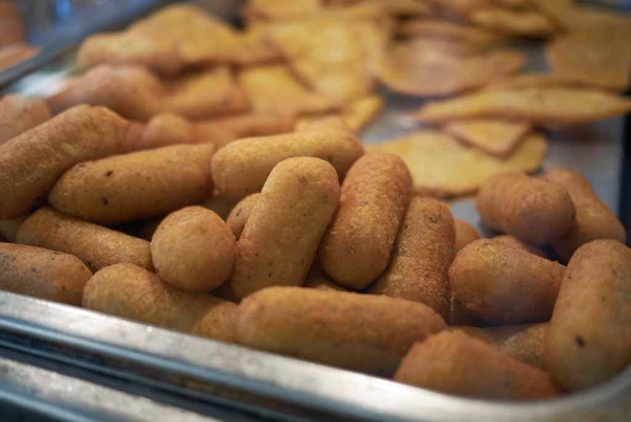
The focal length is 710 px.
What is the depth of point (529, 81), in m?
0.49
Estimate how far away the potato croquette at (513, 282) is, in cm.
27.6
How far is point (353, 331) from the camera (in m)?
0.24
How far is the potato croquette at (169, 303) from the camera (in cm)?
26.5
